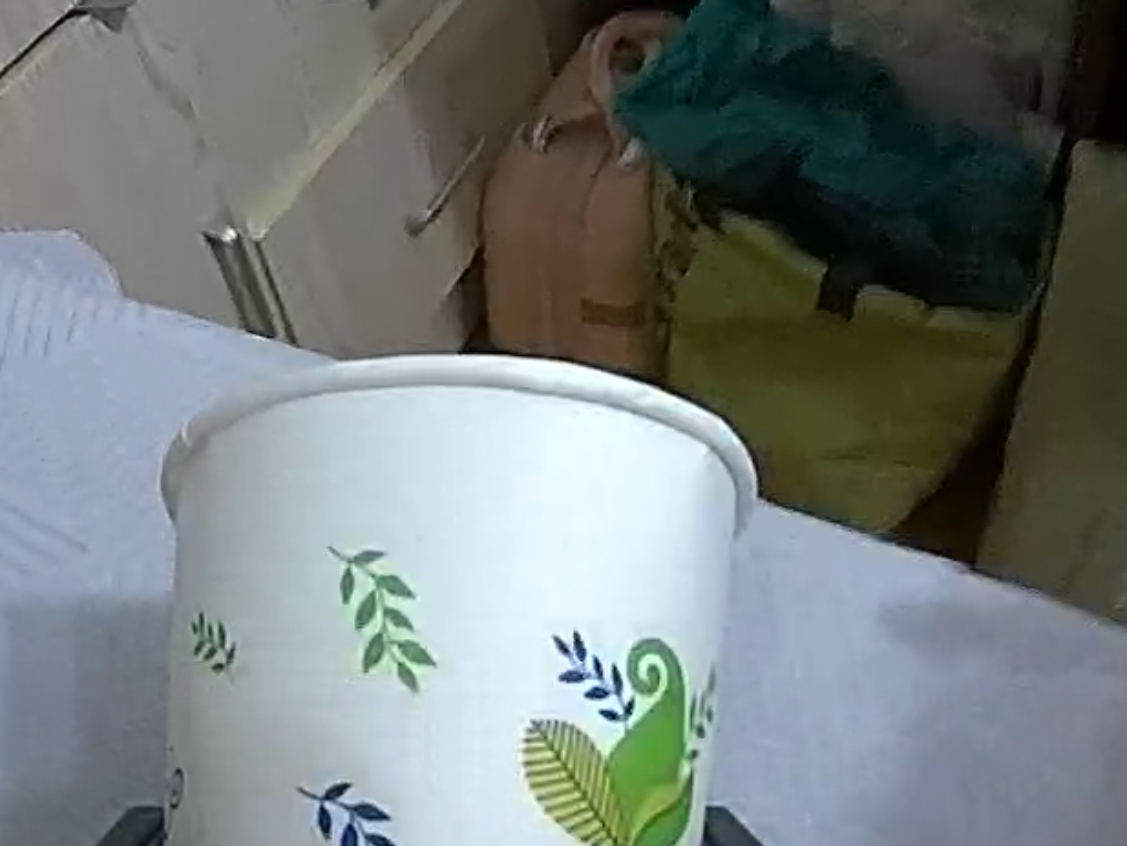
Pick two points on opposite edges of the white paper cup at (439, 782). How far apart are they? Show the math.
Real size ~ 5.1 cm
Opposite edges: (170, 779), (701, 786)
Size in pixels = sqrt((701 - 170)**2 + (786 - 779)**2) = 531 px
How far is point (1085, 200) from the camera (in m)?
0.668
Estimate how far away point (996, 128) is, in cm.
82.7
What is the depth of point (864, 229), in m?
0.796
